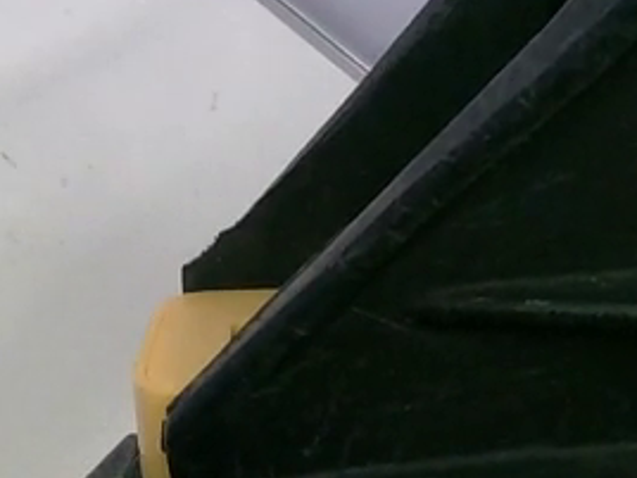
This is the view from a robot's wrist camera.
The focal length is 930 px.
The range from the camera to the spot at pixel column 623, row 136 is 95 millimetres.
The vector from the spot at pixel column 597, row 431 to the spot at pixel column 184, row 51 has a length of 536 millimetres.
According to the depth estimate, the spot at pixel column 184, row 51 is 608 millimetres from the camera.
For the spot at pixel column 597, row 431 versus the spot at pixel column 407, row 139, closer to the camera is the spot at pixel column 597, row 431.
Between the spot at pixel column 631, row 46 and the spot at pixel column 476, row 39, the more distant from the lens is the spot at pixel column 476, row 39.
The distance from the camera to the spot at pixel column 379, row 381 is 103 millimetres.
